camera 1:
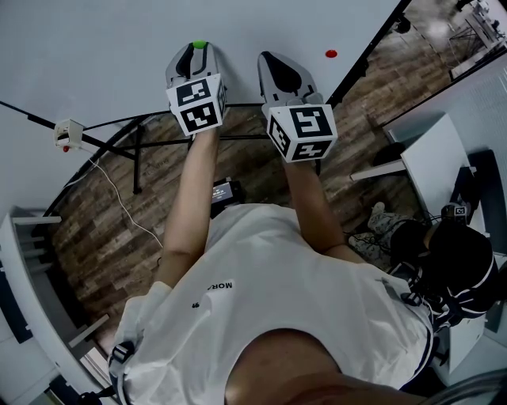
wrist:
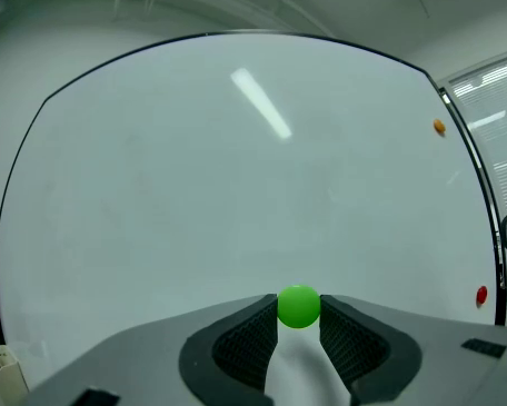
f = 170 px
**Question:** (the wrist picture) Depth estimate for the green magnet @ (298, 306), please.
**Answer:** 0.090 m.

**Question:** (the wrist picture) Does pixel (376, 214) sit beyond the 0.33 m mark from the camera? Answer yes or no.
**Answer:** No.

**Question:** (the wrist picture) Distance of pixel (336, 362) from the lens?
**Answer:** 0.063 m.

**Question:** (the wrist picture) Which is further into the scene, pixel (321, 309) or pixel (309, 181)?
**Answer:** Pixel (309, 181).

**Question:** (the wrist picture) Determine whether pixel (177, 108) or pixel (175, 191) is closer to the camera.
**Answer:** Pixel (175, 191).

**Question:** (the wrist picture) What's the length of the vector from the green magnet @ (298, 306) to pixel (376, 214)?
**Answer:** 0.132 m.

